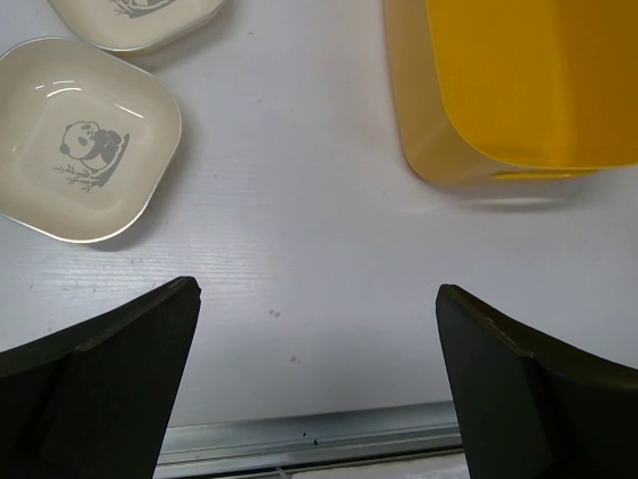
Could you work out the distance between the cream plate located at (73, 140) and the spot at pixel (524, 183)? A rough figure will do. about 0.40 metres
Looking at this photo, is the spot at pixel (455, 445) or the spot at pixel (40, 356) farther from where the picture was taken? the spot at pixel (455, 445)
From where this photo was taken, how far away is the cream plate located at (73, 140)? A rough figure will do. about 0.37 metres
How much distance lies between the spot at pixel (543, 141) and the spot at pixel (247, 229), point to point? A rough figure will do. about 0.30 metres
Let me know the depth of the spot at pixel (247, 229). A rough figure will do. about 0.38 metres
